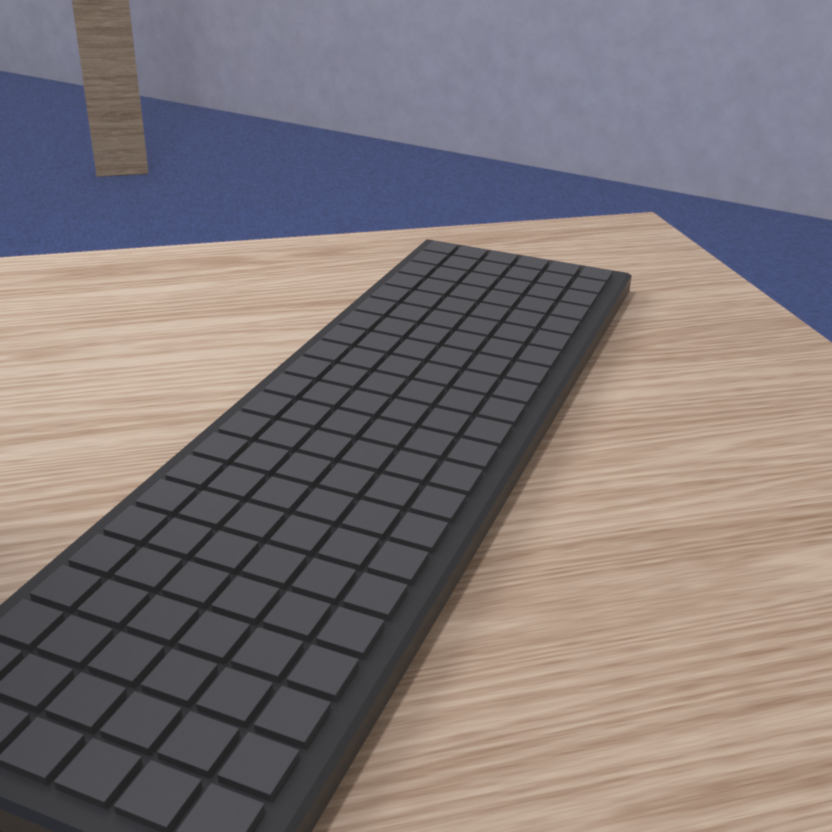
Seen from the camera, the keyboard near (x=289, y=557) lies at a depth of 34.8 cm.
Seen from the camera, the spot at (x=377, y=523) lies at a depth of 36.6 cm.
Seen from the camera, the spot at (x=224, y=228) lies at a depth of 272.4 cm.
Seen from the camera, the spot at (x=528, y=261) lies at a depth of 58.9 cm.
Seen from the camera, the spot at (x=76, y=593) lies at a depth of 32.9 cm.
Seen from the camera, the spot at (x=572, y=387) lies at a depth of 48.8 cm.
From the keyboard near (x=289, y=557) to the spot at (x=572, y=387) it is 19.5 cm.
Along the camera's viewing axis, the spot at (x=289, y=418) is 42.8 cm out.
